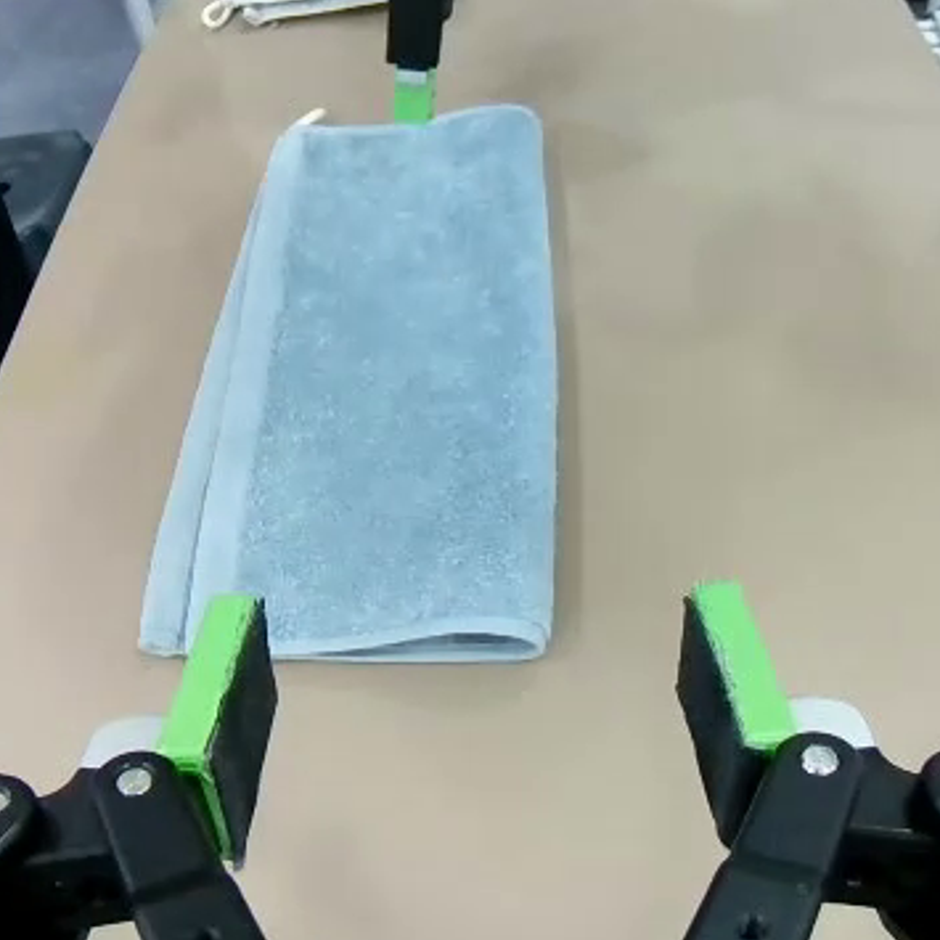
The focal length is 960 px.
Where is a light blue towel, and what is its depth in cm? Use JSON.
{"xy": [364, 483], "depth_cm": 43.3}
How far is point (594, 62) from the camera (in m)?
0.625
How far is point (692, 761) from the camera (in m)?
0.344
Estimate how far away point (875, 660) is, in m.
0.360
